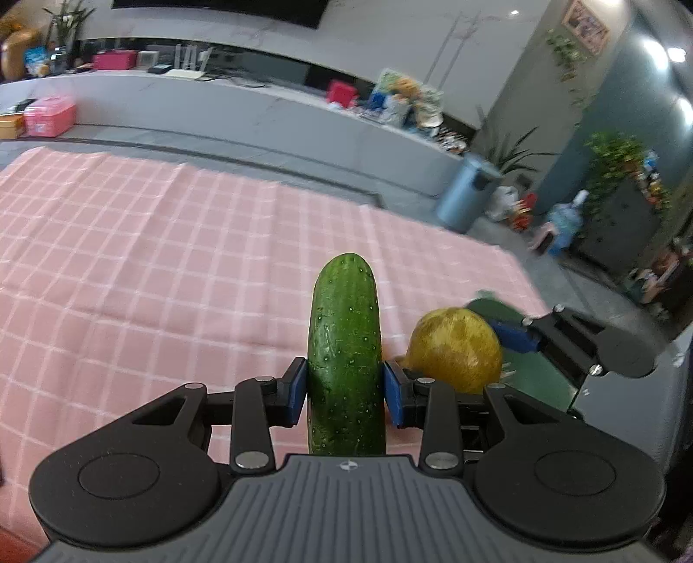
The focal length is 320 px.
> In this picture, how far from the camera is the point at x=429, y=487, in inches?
2.1
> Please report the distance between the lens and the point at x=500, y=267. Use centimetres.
64.5
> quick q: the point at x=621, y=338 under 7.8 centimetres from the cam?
no
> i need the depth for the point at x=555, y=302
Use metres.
1.622
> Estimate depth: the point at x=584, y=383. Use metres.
0.126
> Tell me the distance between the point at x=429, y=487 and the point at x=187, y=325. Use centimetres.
30.0
